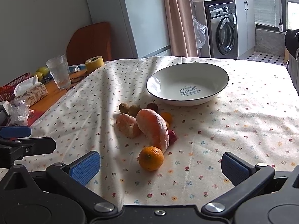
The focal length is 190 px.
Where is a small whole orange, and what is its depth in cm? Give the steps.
Location: (151, 158)
Edges: (140, 151), (161, 165)
Size in pixels = sqrt((161 - 140)^2 + (165 - 151)^2) = 25 px
True size ≈ 3.9 cm
Depth = focal length * true size / size in pixels = 190 * 3.9 / 25 = 29.6 cm
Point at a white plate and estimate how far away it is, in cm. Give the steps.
Location: (223, 75)
Edges: (147, 89), (228, 79)
Size in pixels = sqrt((228 - 147)^2 + (89 - 79)^2) = 82 px
True size ≈ 20.1 cm
Depth = focal length * true size / size in pixels = 190 * 20.1 / 82 = 46.6 cm
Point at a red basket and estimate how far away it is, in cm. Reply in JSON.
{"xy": [11, 90], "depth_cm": 63.8}
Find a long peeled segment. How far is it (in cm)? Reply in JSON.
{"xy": [154, 129], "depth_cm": 32.9}
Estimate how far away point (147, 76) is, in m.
0.618
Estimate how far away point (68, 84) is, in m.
0.697
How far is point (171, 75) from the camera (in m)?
0.537
